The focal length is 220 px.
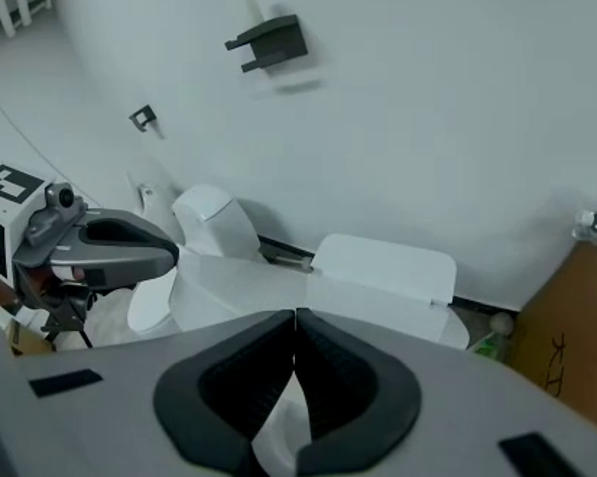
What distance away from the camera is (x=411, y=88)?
1.175ft

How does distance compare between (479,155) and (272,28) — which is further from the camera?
(479,155)

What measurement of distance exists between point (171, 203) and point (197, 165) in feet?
1.927

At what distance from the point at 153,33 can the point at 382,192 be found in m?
1.080

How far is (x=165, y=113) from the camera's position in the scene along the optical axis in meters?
0.957

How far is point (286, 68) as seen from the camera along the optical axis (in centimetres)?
46.0

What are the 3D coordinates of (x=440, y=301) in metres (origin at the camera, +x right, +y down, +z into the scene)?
(0.335, 0.158, 0.471)

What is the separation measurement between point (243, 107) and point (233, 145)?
22.3cm

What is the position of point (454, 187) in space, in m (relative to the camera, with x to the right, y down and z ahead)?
(0.398, -0.118, 0.476)

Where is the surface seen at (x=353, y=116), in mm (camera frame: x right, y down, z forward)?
(140, -302, 482)

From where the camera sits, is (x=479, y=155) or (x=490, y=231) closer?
(x=479, y=155)

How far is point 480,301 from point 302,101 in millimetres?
998

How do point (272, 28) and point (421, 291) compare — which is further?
point (421, 291)

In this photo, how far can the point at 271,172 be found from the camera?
857 millimetres

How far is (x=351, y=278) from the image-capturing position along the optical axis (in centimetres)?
59.6

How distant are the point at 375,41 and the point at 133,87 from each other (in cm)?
140.4

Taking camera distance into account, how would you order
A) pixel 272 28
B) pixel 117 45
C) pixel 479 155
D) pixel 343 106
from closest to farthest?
pixel 272 28, pixel 479 155, pixel 343 106, pixel 117 45

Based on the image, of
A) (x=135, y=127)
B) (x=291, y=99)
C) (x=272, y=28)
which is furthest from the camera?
(x=135, y=127)

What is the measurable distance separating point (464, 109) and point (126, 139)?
2.569 m

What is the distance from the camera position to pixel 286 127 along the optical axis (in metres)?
0.626

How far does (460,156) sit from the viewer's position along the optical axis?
41.0 cm

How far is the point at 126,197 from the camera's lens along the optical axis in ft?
6.140

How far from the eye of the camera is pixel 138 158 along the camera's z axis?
1837 millimetres
